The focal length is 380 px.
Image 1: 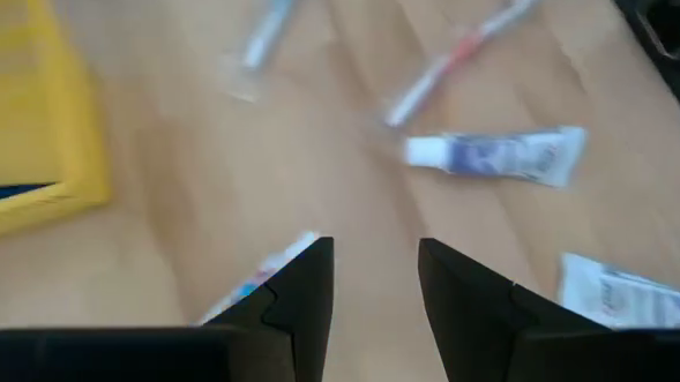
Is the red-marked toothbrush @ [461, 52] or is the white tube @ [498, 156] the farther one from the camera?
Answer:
the red-marked toothbrush
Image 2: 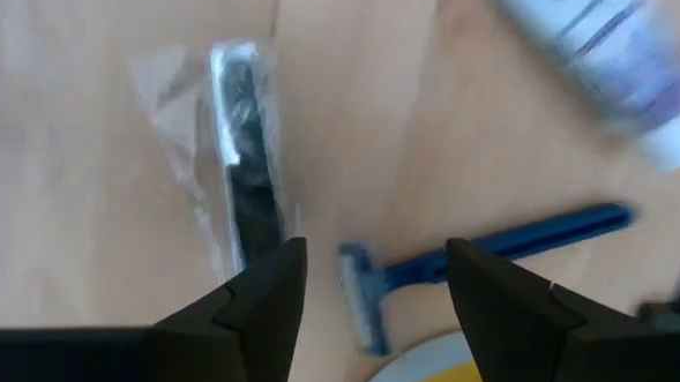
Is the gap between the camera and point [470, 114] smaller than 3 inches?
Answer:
no
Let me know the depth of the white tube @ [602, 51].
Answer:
~4.4 inches
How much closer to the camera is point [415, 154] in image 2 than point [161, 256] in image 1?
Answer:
2.8 inches
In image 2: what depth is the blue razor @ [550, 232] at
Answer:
~5.6 inches
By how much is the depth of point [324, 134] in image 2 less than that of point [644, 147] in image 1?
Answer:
4.6 inches
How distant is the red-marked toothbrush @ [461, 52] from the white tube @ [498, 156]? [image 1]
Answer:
~3.2 inches
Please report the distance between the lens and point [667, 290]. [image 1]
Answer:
~7.7 inches
